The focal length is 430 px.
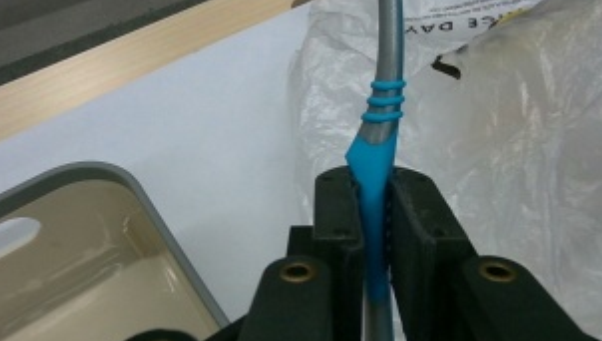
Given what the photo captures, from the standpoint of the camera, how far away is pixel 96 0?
1.68 m

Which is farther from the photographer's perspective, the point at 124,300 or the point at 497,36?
the point at 124,300

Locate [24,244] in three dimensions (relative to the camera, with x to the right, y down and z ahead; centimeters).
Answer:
(-15.3, 4.1, 25.2)

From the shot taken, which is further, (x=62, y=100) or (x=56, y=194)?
(x=62, y=100)

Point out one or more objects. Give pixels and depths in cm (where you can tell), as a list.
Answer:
- tray [62,264]: 27.4 cm
- toothbrush [385,84]

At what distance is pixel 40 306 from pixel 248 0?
37.5 centimetres

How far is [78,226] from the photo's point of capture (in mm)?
262

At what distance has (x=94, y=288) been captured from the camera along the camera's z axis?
0.29 m

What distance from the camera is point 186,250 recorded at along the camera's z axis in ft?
0.99

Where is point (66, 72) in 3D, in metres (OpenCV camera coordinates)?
(-0.230, -0.096, 0.445)

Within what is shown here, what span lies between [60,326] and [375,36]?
0.954 ft

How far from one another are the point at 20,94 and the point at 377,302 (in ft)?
1.47

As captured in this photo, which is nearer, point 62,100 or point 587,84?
point 587,84

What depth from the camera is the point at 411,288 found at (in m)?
0.08

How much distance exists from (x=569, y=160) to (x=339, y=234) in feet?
1.04

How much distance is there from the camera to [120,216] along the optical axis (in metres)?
0.26

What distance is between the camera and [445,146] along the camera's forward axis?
0.784ft

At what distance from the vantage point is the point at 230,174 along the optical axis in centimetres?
33.9
